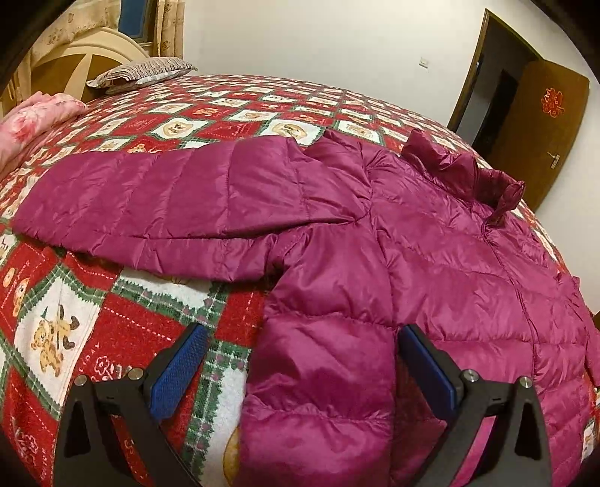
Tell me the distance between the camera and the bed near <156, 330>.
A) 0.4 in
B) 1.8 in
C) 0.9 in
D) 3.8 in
D
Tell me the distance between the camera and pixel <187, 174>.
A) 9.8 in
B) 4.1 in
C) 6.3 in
C
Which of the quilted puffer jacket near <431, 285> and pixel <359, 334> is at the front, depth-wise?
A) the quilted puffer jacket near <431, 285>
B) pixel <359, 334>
B
